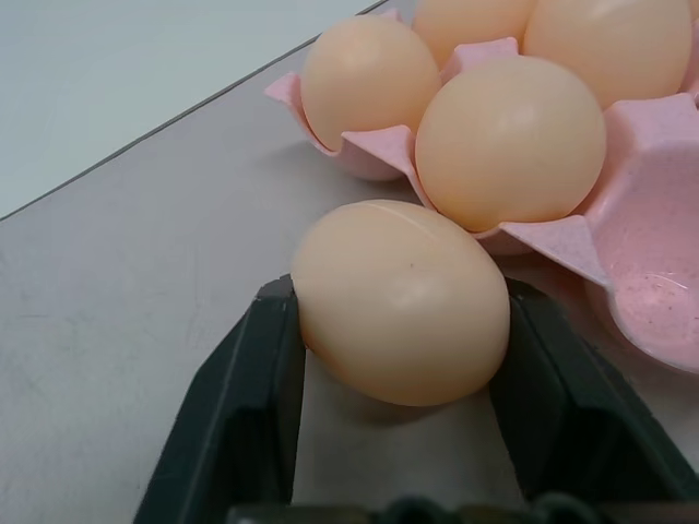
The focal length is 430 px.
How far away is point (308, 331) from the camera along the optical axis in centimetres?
8.4

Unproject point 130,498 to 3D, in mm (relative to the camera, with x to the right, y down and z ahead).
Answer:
(-44, 47, 85)

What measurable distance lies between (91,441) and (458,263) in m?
0.087

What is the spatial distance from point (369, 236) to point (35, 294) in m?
0.099

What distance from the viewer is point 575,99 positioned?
8.5 centimetres

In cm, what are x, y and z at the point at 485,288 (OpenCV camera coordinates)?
(2.5, 0.5, 7.9)

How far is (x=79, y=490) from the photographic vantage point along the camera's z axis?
0.087m

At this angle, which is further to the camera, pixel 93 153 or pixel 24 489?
pixel 93 153

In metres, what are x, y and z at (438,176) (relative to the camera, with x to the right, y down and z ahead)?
(0.017, -0.017, 0.084)

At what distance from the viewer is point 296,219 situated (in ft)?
0.422

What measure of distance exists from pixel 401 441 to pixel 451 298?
0.110ft

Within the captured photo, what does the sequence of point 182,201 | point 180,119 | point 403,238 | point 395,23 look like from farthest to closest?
point 180,119 > point 182,201 > point 395,23 > point 403,238

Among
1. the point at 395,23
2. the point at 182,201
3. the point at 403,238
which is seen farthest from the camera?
the point at 182,201

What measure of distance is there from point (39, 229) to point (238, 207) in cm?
6.4

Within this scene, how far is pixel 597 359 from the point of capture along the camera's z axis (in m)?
0.071

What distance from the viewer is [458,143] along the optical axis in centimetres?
8.1

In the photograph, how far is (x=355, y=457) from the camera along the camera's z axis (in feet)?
0.285

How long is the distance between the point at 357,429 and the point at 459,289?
3.7 cm

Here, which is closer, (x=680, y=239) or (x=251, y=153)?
(x=680, y=239)

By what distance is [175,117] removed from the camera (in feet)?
0.554

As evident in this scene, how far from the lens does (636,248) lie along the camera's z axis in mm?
94

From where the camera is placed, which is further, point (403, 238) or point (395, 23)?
point (395, 23)
